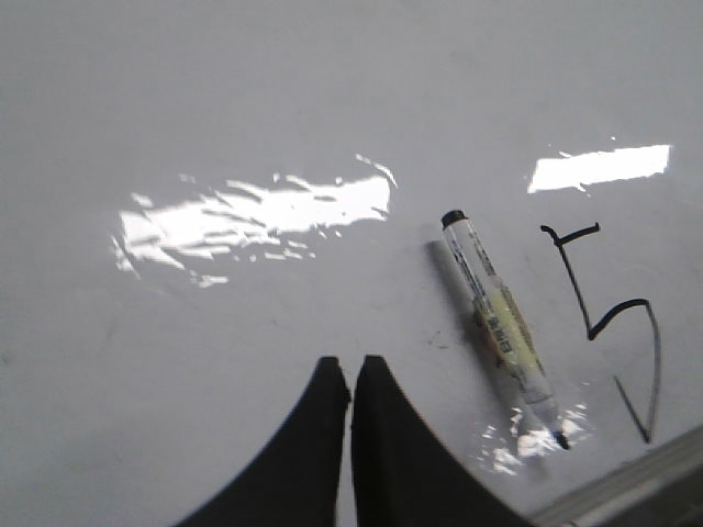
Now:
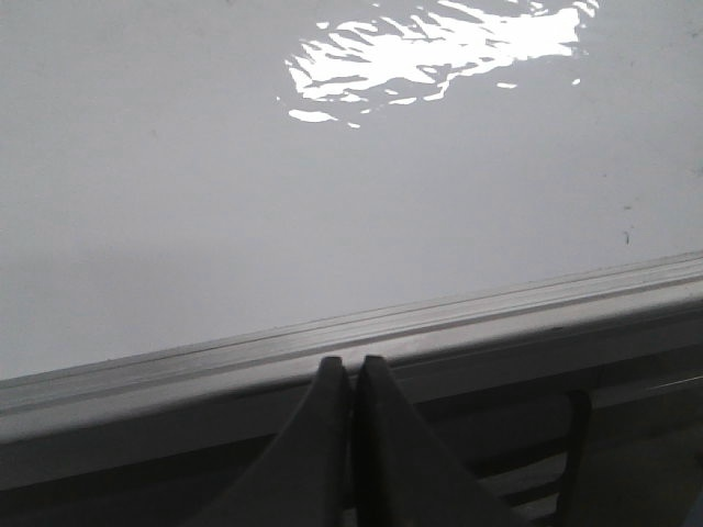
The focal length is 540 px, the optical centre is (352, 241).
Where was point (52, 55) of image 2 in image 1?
out of view
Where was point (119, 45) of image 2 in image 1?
out of view
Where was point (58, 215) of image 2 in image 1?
out of view
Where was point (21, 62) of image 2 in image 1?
out of view
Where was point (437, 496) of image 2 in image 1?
on the gripper
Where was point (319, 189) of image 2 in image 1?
out of view
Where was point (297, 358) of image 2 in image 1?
out of view
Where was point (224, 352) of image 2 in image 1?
out of view
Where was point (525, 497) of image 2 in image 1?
out of view
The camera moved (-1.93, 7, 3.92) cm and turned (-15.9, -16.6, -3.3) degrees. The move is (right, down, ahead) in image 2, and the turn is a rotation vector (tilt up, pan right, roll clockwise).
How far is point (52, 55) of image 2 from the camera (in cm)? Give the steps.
Same point in image 1: out of view, so can't triangulate
Depth by eye ≈ 20.0 cm
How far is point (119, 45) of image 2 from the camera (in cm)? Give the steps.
Same point in image 1: out of view, so can't triangulate
Depth by eye ≈ 20.3 cm
